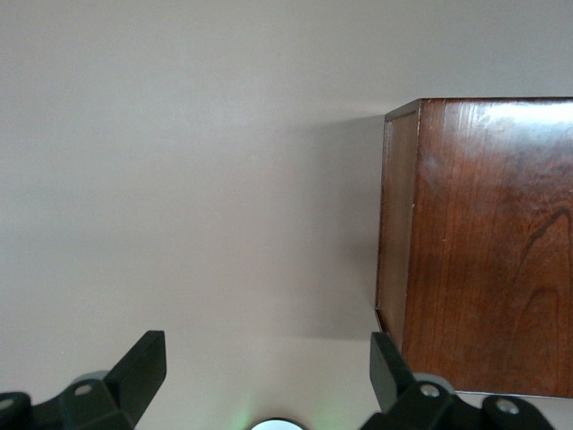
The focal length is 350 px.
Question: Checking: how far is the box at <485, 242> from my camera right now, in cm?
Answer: Close to 38.2 centimetres.

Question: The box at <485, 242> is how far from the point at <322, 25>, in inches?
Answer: roughly 15.8 inches

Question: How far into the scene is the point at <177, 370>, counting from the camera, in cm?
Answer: Its depth is about 70.0 centimetres.

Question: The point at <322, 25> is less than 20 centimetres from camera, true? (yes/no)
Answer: No

